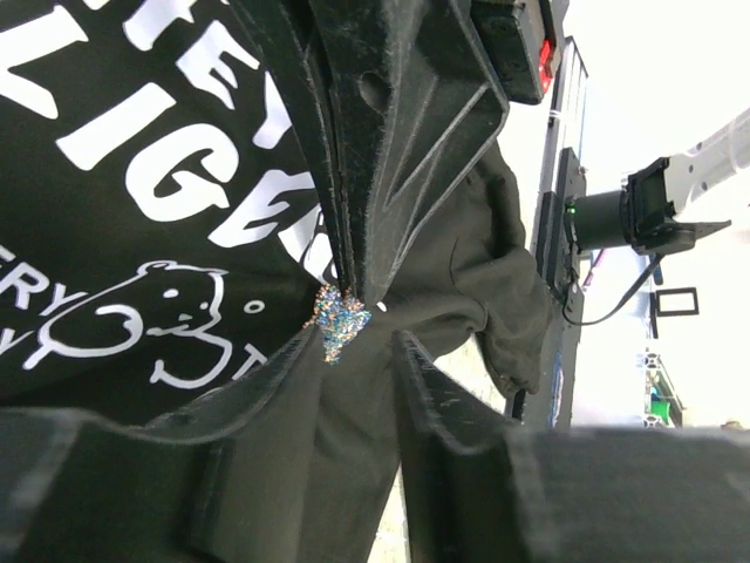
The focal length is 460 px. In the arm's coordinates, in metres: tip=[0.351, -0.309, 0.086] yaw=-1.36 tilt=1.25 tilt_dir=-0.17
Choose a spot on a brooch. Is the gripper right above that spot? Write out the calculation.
Brooch: pixel (338, 318)
Spot straight below the gripper: (331, 340)
Error right in the picture ~ 0.002 m
Error up in the picture ~ 0.008 m
Picture right, in the arm's axes = (cos(yaw), sin(yaw)) = (cos(-1.36), sin(-1.36)) = (0.209, -0.978)
Picture up, in the arm's axes = (-sin(yaw), cos(yaw)) = (0.978, 0.209)
Move = error right * picture right + error up * picture up = 0.002 * (0.209, -0.978) + 0.008 * (0.978, 0.209) = (0.008, 0.000) m
New position = tip + move = (0.351, -0.309) + (0.008, 0.000) = (0.359, -0.309) m
Length of the move = sqrt(0.008**2 + 0.000**2) = 0.008 m
Lined up (within 0.02 m)? 0.008 < 0.02, so yes
